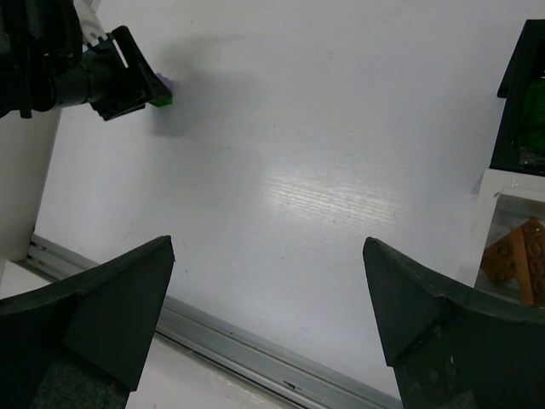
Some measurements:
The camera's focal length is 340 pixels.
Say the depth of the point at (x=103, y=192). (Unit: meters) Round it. 0.60 m
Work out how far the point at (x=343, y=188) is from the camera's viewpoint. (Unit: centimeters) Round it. 41 cm
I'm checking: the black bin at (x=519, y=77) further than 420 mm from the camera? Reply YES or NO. NO
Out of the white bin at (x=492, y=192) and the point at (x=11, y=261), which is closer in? The white bin at (x=492, y=192)
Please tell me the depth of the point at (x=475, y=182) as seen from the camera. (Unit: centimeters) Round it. 35 cm
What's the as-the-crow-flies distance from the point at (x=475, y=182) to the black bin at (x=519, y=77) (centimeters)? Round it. 14 cm
